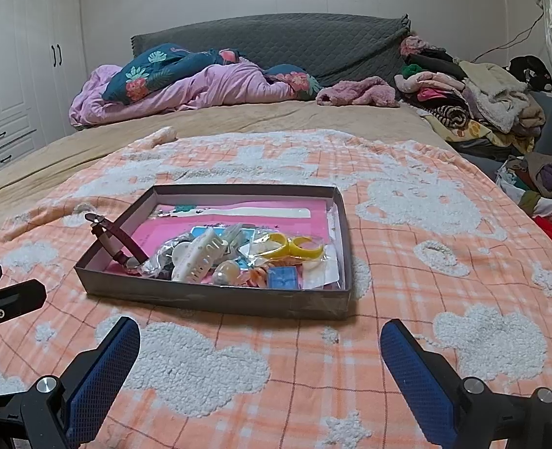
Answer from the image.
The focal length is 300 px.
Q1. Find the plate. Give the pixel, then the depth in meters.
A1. I can't spot any plate.

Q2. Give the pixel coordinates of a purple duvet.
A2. (184, 91)

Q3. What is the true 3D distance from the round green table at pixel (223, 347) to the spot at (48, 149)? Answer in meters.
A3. I can't find the round green table in this picture.

